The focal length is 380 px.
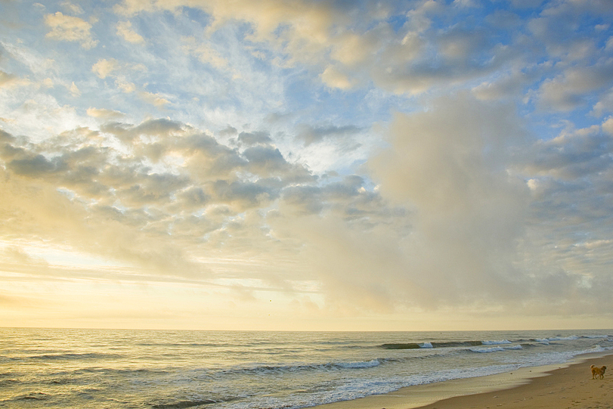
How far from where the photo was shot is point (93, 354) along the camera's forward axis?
3595 cm

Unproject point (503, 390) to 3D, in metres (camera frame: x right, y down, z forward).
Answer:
(10.03, 9.52, 18.33)

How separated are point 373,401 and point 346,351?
33.1 m

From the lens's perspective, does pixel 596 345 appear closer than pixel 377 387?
No

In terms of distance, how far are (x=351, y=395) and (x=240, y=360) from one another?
17995 millimetres

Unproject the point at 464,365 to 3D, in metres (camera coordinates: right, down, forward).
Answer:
(14.09, 14.39, 32.28)

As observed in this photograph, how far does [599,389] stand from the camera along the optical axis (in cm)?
1576

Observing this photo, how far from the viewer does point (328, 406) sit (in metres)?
16.2

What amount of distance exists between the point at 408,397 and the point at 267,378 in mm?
10063

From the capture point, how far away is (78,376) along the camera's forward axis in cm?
2321

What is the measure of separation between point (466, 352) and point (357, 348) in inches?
575

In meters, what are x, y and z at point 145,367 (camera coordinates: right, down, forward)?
(-11.39, 11.78, 27.59)

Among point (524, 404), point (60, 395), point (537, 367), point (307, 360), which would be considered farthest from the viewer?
point (307, 360)

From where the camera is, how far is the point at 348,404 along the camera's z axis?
1652 cm

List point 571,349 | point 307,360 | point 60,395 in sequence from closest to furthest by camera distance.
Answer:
1. point 60,395
2. point 307,360
3. point 571,349

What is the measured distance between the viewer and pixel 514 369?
93.4 feet

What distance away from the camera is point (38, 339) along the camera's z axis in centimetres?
5685

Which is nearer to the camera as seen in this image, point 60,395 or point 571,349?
point 60,395

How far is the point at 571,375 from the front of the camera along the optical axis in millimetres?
23136

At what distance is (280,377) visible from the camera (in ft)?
81.0

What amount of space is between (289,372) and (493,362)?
20.8 m

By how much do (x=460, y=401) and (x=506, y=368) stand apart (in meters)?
17.0

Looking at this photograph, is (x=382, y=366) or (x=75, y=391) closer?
(x=75, y=391)
